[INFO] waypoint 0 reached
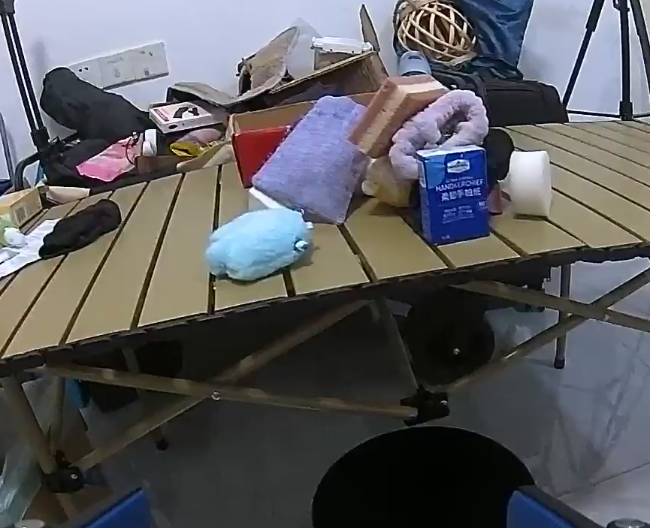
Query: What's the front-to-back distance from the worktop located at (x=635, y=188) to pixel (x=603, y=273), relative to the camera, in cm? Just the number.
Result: 90.0
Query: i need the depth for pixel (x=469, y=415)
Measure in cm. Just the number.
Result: 100.0
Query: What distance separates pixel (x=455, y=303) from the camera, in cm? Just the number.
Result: 104.1
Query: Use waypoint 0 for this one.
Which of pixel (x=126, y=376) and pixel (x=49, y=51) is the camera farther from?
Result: pixel (x=49, y=51)
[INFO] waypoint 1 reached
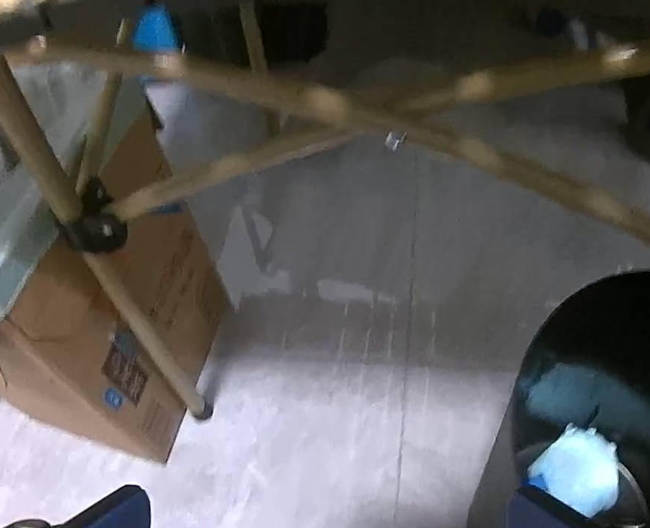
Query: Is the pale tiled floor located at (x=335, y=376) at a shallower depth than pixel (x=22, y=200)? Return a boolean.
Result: false
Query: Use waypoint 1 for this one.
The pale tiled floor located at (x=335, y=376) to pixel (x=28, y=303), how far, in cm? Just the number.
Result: 35.2
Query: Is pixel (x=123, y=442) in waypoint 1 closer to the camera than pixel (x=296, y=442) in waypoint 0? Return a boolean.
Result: true
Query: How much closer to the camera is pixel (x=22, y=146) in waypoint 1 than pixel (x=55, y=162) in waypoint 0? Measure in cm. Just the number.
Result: 76.1
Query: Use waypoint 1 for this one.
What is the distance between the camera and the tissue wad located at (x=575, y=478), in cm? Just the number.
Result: 46.3
